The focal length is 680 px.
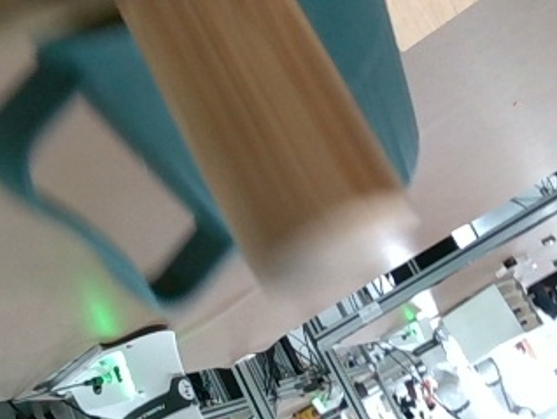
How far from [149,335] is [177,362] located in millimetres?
68

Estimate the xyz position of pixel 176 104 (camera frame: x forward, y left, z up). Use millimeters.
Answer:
(98, 14, 14)

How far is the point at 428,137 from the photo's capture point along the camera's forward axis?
0.98 meters

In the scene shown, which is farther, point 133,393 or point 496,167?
point 496,167

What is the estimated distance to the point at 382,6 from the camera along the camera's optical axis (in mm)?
168

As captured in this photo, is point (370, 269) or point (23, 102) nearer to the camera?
point (370, 269)

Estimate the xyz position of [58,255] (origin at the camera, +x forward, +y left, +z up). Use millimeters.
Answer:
(765, 237, -51)

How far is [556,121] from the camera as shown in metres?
1.24

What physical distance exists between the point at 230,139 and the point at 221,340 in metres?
1.46

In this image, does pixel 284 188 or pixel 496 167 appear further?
pixel 496 167

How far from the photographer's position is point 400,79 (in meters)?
0.18

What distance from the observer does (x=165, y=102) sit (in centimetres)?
10.1

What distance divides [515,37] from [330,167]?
31.56 inches

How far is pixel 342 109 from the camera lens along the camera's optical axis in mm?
92

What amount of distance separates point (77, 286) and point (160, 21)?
81.5cm

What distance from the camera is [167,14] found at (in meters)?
0.10

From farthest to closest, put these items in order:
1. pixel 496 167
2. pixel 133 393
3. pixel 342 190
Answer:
pixel 496 167 → pixel 133 393 → pixel 342 190

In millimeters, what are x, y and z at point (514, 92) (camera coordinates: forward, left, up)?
(980, -346, 172)

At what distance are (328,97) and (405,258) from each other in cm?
2.9

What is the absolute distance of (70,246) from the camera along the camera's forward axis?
2.496 feet

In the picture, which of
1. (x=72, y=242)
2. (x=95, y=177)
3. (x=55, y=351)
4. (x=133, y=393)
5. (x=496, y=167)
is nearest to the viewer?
(x=95, y=177)

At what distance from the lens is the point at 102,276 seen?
0.87 m
